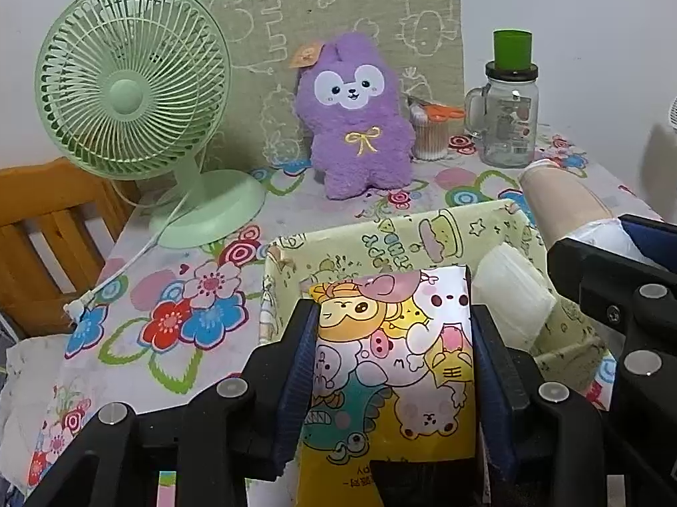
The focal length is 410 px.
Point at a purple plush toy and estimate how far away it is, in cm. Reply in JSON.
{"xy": [358, 120], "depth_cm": 50.0}
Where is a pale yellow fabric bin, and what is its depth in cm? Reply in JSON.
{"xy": [418, 243], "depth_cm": 31.6}
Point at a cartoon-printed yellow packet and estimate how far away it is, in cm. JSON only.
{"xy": [395, 400], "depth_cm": 9.3}
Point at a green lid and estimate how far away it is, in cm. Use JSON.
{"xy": [513, 50], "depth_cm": 47.7}
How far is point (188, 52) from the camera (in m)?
0.333
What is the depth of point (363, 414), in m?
0.091
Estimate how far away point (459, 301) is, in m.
0.108
